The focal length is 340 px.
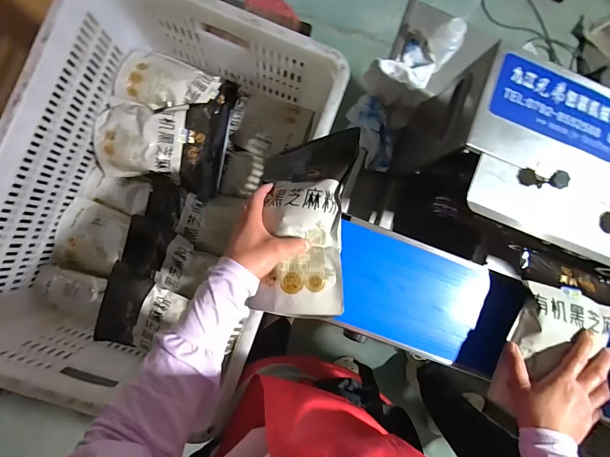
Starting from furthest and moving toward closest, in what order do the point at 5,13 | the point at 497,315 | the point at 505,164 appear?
the point at 5,13 → the point at 497,315 → the point at 505,164

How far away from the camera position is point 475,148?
373mm

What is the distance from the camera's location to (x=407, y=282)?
518 millimetres

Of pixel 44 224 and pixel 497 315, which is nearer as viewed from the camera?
pixel 497 315

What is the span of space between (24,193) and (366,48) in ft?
4.274

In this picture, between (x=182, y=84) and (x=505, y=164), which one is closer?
(x=505, y=164)

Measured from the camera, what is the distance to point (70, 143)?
0.585 metres

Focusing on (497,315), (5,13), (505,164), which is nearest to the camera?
(505,164)

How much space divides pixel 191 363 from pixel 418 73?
57.3 centimetres

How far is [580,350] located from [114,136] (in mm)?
790

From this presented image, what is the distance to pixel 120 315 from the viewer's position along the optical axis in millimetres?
612

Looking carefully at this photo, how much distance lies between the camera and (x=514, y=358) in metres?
0.437

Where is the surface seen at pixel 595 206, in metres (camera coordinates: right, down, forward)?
(0.347, -0.026, 0.402)

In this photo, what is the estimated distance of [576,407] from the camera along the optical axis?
404 millimetres

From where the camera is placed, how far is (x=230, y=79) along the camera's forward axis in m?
0.692

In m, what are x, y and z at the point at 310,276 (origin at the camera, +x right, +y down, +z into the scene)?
(0.007, 0.056, 0.392)

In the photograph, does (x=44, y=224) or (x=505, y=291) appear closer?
(x=505, y=291)

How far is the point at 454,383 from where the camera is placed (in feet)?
3.605

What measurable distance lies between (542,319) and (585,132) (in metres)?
0.235

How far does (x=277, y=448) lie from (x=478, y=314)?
1.189 ft

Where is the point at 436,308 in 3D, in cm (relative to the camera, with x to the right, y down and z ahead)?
(19.5, 12.0, 50.1)

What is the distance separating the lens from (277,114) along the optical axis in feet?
2.105

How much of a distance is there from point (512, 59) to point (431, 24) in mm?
325
